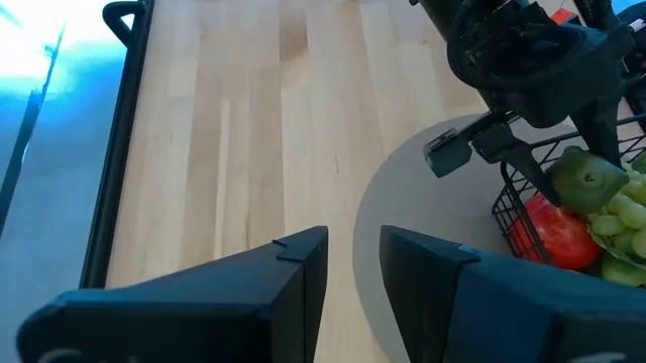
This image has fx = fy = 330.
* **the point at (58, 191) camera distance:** 144.3 centimeters
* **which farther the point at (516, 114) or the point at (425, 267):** the point at (516, 114)
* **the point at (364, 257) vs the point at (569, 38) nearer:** the point at (569, 38)
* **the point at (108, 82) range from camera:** 169.2 centimeters
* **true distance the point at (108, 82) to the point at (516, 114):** 198.9 centimeters
